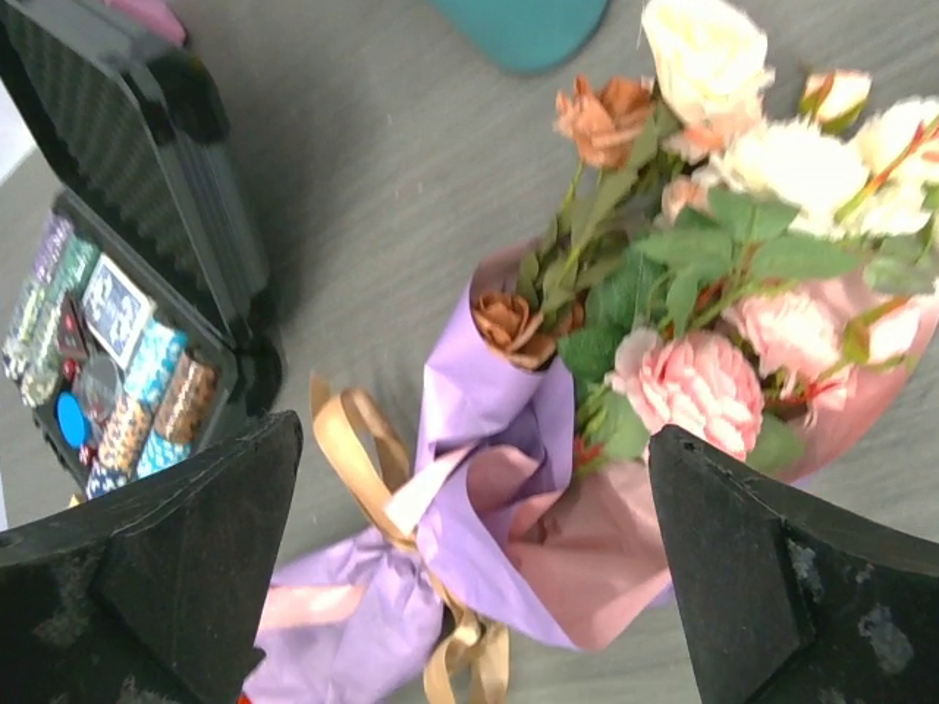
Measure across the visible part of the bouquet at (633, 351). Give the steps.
Physical size ≈ 17.8 cm
Edges: (512, 250), (788, 480)
Apparent size = √((788 - 512)² + (480 - 250)²) = 359 px
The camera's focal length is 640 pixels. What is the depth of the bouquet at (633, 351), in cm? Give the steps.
Depth = focal length × physical size / apparent size = 640 × 17.8 / 359 = 31.7 cm
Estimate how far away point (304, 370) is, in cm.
50.9
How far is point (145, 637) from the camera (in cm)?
8.1
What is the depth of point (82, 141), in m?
0.54
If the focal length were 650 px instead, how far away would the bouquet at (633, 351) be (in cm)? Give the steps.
Depth = focal length × physical size / apparent size = 650 × 17.8 / 359 = 32.2 cm
